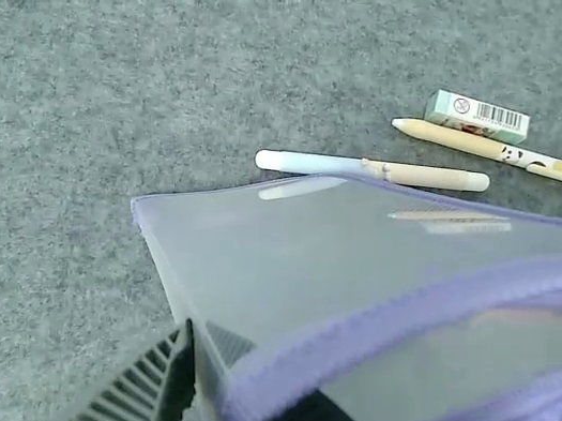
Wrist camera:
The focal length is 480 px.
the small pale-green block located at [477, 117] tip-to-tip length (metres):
0.061
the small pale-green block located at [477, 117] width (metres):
0.020
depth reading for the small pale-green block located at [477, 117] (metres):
0.291
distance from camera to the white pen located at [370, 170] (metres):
0.292
